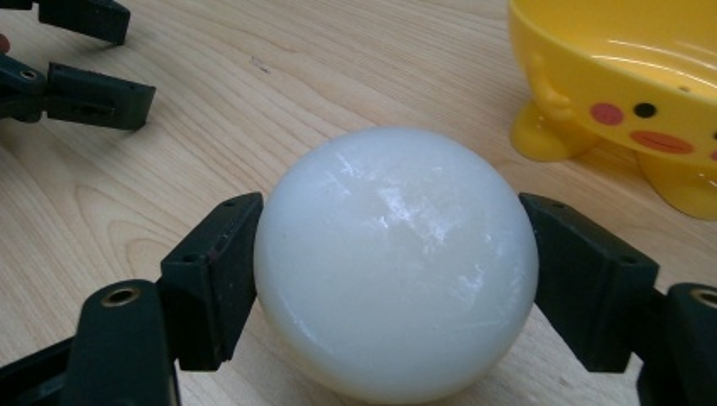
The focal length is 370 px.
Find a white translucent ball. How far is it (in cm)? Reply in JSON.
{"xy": [396, 251], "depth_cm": 7.6}
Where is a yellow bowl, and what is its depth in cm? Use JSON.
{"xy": [641, 85], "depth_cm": 10.4}
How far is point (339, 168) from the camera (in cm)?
8.4
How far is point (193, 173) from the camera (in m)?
0.168
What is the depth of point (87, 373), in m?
0.050
